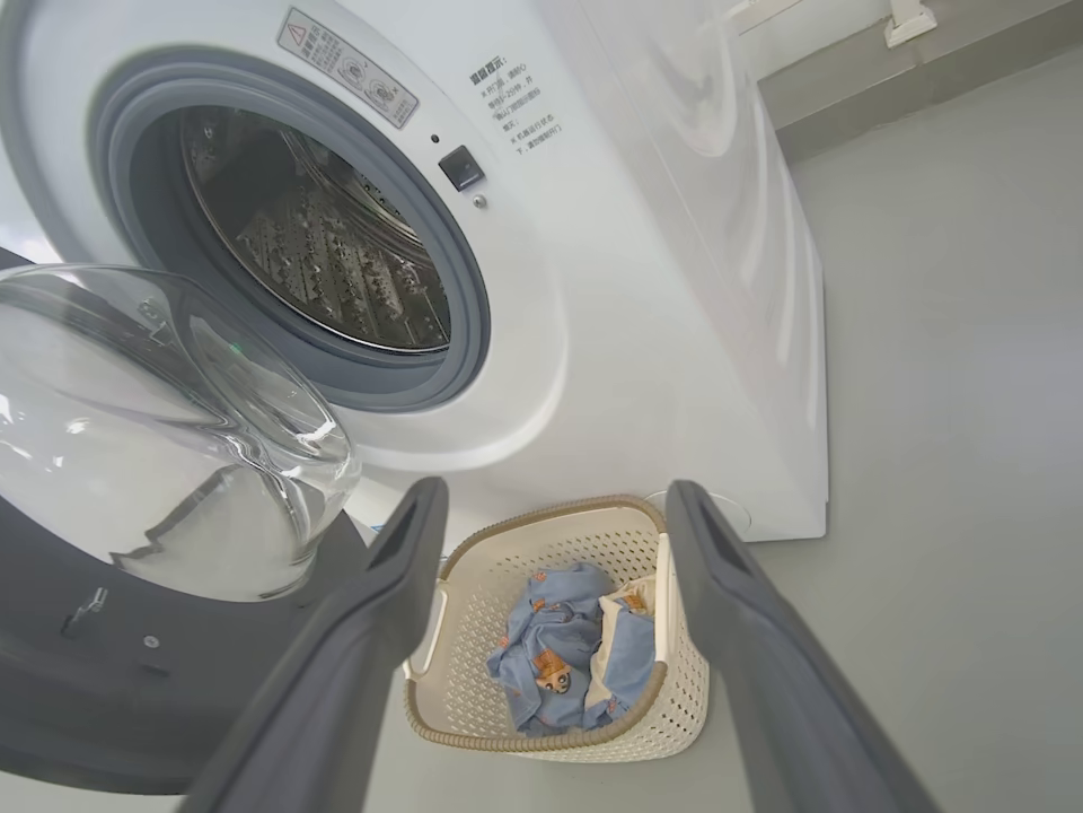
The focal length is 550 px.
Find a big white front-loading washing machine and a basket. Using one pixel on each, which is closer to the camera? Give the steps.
Big white front-loading washing machine: at (463, 184), depth: about 34.6 cm
Basket: at (602, 532), depth: about 58.9 cm
Depths: 34.6 < 58.9
Closer: big white front-loading washing machine
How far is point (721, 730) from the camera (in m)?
0.496
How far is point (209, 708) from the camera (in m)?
0.258
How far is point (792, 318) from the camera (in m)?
0.558
